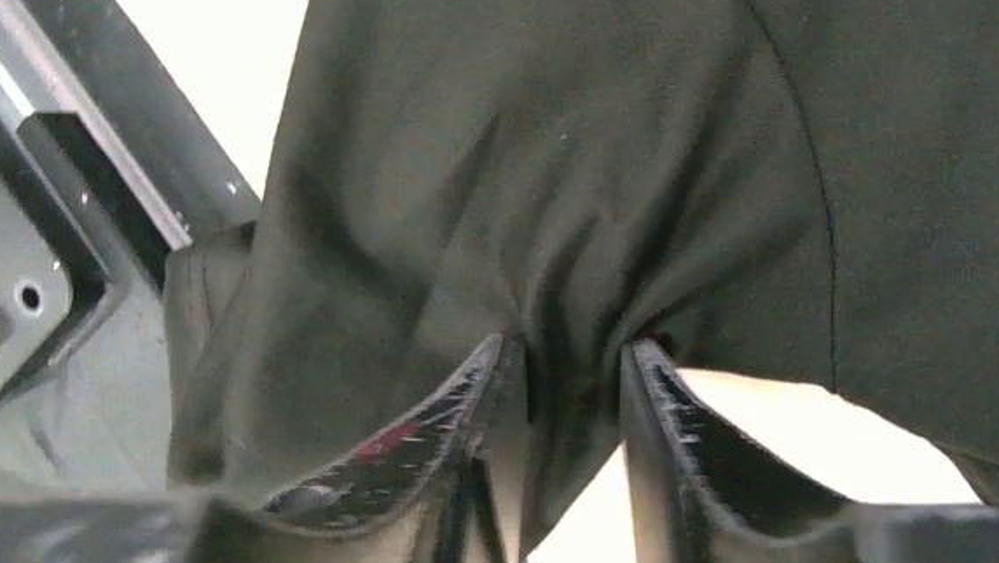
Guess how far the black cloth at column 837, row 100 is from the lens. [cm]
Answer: 13.2 centimetres.
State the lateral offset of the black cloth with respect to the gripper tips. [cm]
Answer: Right 4.7 centimetres.
